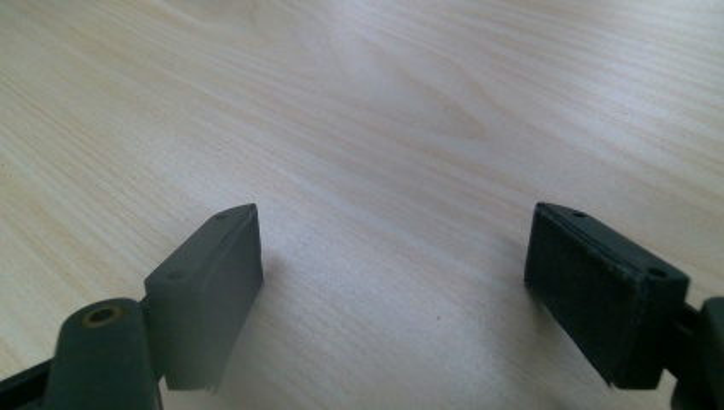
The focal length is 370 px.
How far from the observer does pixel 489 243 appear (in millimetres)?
109

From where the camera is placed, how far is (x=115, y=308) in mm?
58

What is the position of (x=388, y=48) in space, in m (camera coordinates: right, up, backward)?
(0.011, 0.063, -0.150)

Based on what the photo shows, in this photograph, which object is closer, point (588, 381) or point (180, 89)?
point (588, 381)

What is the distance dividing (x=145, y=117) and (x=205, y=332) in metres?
0.103

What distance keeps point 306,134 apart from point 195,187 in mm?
41

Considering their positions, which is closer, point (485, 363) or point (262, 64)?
point (485, 363)

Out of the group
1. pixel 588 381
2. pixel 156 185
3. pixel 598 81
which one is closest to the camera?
pixel 588 381

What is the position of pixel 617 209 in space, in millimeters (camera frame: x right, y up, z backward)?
(79, -1, -114)

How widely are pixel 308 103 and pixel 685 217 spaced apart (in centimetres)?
12.7

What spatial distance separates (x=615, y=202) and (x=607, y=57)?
0.068 metres

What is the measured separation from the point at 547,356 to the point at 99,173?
5.75 inches

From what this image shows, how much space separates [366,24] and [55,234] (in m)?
0.136

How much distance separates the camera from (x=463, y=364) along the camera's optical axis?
9.4 cm

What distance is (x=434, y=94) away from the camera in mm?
138

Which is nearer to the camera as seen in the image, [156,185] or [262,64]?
[156,185]

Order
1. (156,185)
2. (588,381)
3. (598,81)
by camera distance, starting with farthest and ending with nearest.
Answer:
(598,81), (156,185), (588,381)

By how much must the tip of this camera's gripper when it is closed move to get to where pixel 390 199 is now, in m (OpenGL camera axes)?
(0.000, 0.008, -0.005)

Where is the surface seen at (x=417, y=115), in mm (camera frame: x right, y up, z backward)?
(20, 32, -133)

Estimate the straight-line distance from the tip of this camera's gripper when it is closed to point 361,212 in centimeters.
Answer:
1.0

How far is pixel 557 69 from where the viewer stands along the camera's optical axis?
143mm

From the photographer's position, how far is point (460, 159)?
12.4 cm

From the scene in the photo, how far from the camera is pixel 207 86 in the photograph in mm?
141

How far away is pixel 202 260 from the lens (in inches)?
2.57

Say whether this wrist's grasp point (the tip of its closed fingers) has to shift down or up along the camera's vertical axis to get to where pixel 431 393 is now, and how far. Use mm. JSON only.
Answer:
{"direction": "down", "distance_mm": 40}

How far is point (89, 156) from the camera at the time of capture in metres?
0.126

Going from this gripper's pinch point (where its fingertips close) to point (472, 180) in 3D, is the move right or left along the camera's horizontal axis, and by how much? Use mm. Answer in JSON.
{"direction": "right", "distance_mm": 27}
